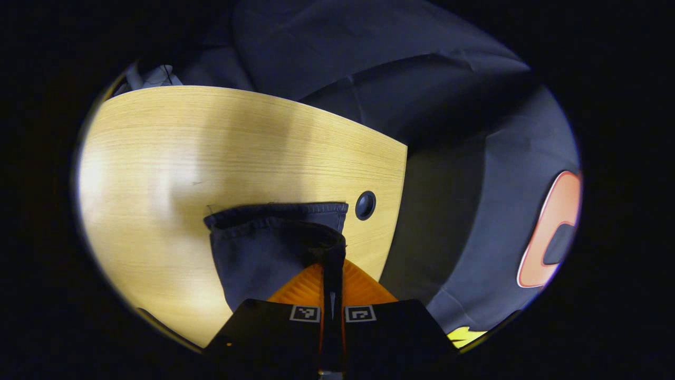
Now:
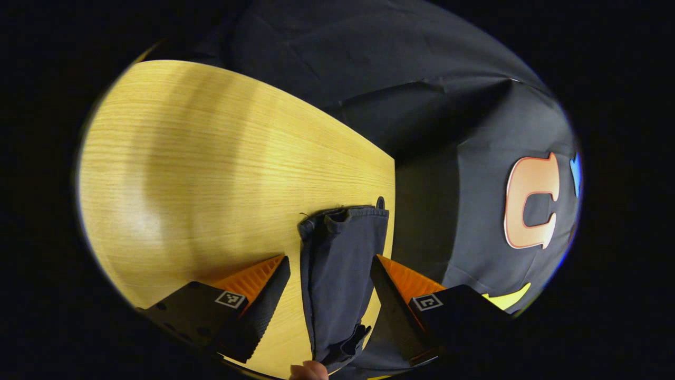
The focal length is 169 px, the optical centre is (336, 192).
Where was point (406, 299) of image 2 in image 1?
on the gripper
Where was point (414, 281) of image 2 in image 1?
on the gripper
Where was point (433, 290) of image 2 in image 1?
on the gripper
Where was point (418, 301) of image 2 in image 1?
on the gripper
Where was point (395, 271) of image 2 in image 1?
on the gripper
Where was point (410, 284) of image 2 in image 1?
on the gripper
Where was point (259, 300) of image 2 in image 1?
on the gripper
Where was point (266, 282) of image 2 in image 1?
on the gripper
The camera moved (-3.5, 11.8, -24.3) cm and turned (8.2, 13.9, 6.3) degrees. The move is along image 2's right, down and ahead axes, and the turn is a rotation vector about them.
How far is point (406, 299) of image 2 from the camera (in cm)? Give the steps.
Match in image 1: it moves with the camera, so can't triangulate
Estimated depth ≈ 7.0 cm
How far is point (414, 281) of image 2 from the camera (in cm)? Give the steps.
Match in image 1: it moves with the camera, so can't triangulate
Estimated depth ≈ 8.9 cm
